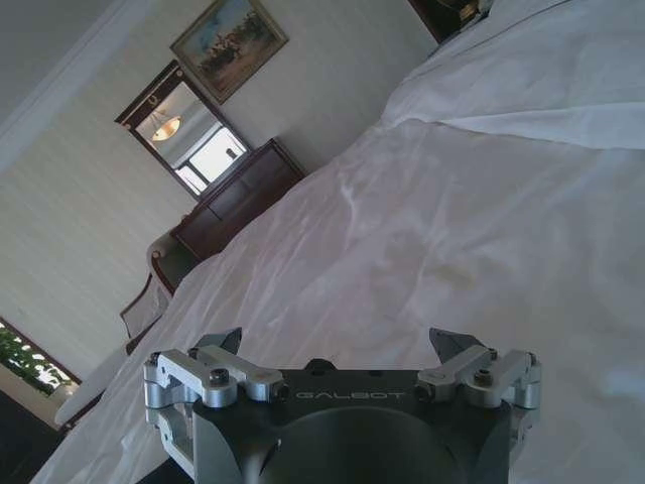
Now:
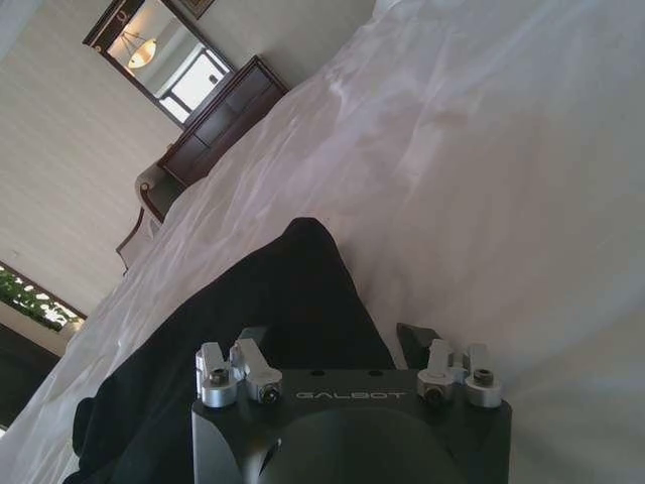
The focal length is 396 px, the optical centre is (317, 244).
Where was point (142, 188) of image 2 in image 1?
[153, 255]
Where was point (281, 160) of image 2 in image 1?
[294, 266]
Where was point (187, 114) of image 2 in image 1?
[203, 185]
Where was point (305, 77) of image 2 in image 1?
[317, 158]
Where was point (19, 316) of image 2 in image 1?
[12, 377]
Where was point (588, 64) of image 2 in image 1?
[565, 259]
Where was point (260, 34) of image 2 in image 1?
[277, 119]
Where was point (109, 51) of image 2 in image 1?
[137, 129]
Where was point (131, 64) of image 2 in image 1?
[155, 137]
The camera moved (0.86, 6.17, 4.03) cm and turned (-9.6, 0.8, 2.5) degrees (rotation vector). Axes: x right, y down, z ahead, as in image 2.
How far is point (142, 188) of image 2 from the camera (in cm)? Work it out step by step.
Match in image 1: (153, 255)
Lens distortion: small
Corrected for the turn = (153, 255) rotated by (9.6, -0.8, -2.5) degrees = (144, 196)
Disparity in y = 196 − 188 = 8 px, too small to triangulate
Depth ≈ 296.1 cm
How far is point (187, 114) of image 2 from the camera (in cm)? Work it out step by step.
Match in image 1: (203, 185)
Lens distortion: small
Corrected for the turn = (203, 185) rotated by (9.6, -0.8, -2.5) degrees = (188, 120)
Disparity in y = 120 − 114 = 6 px, too small to triangulate
Depth ≈ 342.1 cm
